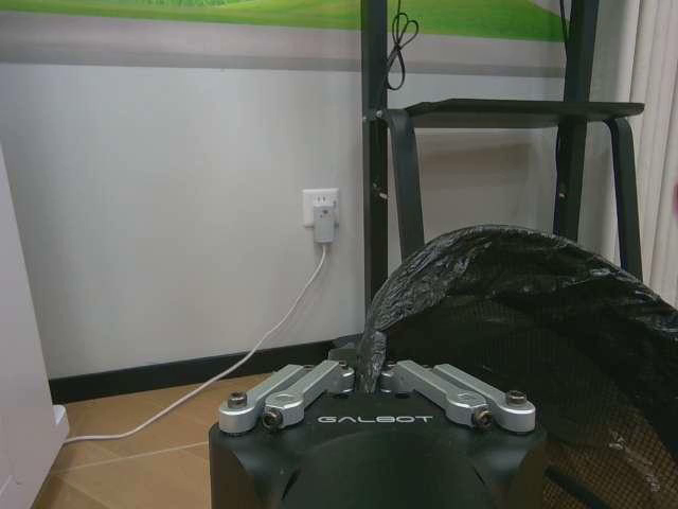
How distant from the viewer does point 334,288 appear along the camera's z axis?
40.43 inches

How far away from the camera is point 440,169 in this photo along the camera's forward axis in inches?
40.82

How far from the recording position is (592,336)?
27.3 cm

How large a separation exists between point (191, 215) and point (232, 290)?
0.190 metres

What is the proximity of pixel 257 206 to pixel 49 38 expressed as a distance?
0.488m

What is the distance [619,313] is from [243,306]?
2.707ft

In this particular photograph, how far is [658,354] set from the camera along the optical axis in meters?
0.251

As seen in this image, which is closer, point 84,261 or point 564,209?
point 84,261

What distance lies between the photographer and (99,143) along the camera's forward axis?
32.47 inches

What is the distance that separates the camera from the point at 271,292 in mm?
986

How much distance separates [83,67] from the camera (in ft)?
2.589

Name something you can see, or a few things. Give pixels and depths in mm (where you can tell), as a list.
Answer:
- wall socket (311, 200): 958 mm
- white cable (271, 331)

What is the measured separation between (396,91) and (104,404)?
954 millimetres

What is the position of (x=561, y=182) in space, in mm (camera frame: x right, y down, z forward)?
(549, -195, 1024)

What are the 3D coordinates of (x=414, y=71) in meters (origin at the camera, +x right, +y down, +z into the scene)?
(0.175, -0.444, 0.968)

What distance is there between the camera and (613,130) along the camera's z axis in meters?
0.881

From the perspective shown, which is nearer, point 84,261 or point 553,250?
point 553,250

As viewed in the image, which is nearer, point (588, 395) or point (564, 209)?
point (588, 395)
